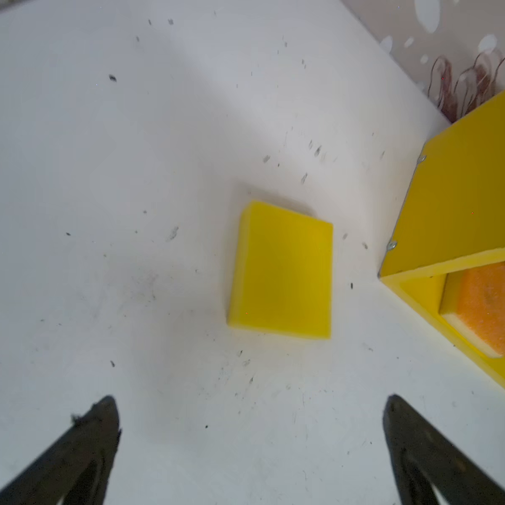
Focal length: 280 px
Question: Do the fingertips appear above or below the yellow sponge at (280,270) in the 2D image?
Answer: below

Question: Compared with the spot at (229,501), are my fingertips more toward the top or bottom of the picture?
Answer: top

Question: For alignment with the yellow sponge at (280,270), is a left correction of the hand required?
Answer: no

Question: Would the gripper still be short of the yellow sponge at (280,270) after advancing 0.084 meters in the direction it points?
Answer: yes

